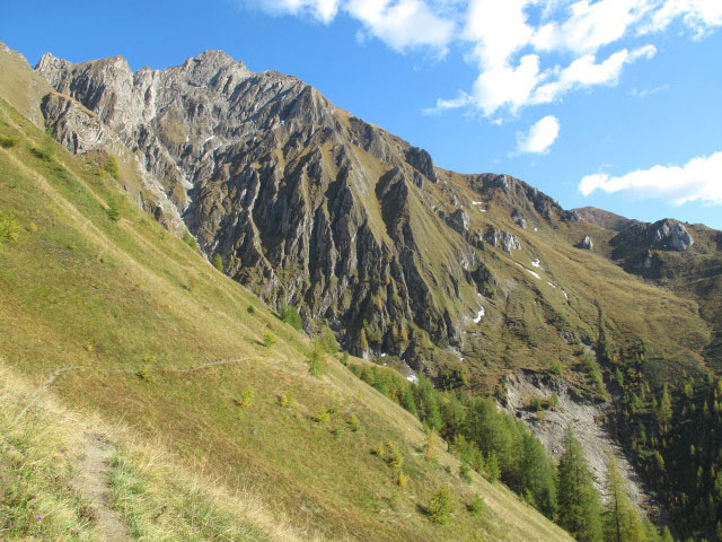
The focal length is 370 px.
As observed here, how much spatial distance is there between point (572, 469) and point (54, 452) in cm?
7691

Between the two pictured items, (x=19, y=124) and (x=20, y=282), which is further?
(x=19, y=124)

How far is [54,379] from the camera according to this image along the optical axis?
18641 mm

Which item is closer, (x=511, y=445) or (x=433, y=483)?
(x=433, y=483)

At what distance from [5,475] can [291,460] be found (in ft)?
61.2

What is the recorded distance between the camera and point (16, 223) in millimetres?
28219

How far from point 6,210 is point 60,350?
16.3 metres

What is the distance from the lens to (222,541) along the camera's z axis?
25.1 feet

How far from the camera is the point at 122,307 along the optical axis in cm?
2761

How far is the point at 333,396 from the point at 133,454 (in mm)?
22944

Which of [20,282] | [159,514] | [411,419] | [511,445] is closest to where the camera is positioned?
[159,514]

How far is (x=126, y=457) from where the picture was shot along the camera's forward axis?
884 centimetres

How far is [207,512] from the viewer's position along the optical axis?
324 inches

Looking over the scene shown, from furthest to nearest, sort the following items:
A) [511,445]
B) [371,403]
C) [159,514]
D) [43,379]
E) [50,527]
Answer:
[511,445] → [371,403] → [43,379] → [159,514] → [50,527]

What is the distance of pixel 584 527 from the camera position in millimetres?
57281

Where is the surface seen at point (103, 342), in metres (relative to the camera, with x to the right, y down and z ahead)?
(-16.28, 4.52, 23.67)

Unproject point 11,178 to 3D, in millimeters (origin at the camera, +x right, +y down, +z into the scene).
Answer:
(-30561, -8048, 32812)

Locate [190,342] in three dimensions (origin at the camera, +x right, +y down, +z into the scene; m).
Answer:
(-13.12, 5.50, 28.78)

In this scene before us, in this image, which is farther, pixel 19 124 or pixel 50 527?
pixel 19 124

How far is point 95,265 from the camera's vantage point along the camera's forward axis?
30109 millimetres

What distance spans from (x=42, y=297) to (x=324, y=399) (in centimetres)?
2064

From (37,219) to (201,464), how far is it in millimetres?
26957

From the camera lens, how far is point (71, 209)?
1426 inches
